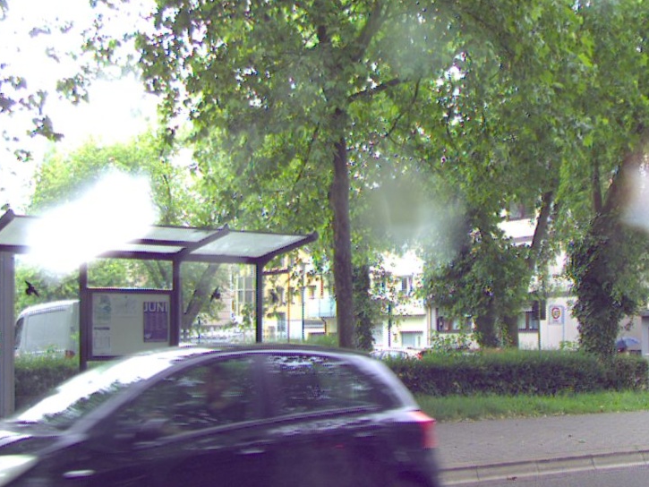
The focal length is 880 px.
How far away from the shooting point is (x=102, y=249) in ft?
42.3

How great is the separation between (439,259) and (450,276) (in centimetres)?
94

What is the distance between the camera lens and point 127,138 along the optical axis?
3948cm

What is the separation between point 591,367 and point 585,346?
1.85ft

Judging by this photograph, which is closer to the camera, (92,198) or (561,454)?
(561,454)

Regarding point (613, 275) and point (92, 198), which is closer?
point (613, 275)

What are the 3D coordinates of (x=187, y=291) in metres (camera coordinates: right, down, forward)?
(-7.10, 2.38, 45.04)

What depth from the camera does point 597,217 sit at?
21652mm

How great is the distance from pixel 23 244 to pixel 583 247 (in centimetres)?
1414

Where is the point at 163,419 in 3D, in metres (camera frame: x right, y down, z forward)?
(-0.96, 1.00, 5.11)

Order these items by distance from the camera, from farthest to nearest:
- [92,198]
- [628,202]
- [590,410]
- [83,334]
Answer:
[92,198] > [628,202] > [590,410] > [83,334]

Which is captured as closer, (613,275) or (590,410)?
(590,410)

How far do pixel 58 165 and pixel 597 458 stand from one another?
108 ft

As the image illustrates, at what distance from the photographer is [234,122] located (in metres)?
12.1

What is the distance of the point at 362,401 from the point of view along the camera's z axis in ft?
21.8

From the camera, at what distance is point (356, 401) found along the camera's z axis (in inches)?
263

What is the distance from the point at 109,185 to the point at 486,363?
24946mm

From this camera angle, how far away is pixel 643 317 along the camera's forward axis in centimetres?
4039

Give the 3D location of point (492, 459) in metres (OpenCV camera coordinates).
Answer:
(1.98, 2.47, 10.49)

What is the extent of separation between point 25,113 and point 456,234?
16.6 meters

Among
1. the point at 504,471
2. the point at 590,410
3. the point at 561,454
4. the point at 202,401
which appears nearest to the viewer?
the point at 202,401

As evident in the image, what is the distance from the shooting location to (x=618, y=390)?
18.9 m

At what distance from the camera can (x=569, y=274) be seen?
72.4ft
